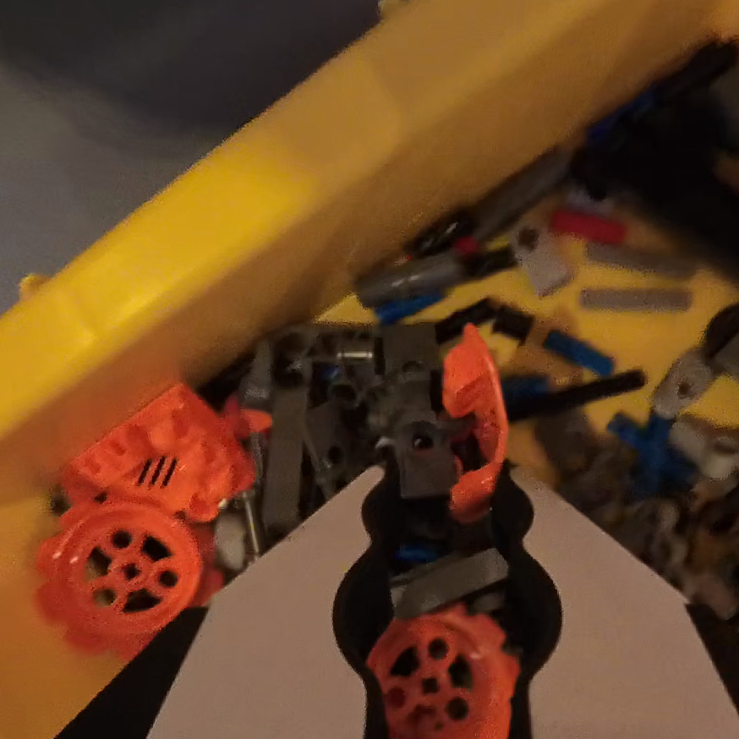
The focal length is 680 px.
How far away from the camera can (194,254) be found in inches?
4.84

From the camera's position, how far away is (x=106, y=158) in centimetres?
18.1

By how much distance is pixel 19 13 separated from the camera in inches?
7.31

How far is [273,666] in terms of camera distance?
8.1 centimetres

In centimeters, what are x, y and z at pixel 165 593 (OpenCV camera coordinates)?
(-4.6, 5.3, 15.5)

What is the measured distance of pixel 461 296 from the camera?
6.24 inches

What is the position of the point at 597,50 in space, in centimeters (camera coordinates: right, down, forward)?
(3.9, -5.0, 12.3)

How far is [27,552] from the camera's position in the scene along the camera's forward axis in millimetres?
166

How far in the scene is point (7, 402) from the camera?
132 mm

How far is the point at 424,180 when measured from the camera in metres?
0.133

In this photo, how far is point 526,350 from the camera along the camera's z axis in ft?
0.509
